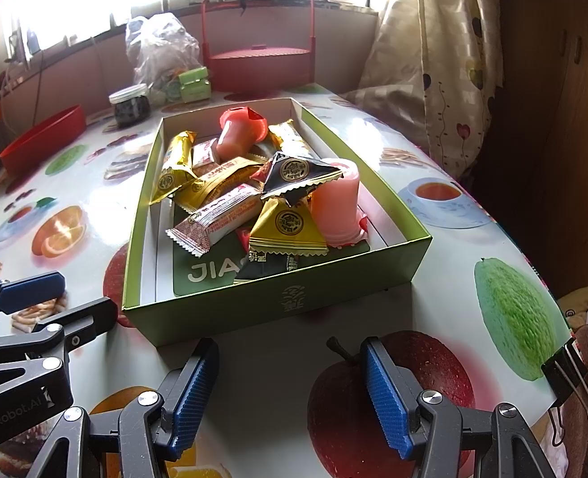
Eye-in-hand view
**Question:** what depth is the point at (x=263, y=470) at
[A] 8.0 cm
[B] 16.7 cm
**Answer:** [A] 8.0 cm

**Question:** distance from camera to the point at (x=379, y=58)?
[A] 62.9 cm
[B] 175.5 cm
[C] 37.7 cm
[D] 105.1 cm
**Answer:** [A] 62.9 cm

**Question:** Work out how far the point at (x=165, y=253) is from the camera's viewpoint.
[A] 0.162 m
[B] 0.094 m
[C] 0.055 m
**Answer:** [A] 0.162 m

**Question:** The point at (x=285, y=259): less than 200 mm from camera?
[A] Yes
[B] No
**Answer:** [A] Yes

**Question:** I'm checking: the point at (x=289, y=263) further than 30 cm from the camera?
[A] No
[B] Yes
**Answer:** [A] No

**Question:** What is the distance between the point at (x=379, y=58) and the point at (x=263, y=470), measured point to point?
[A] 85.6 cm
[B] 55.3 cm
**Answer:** [A] 85.6 cm

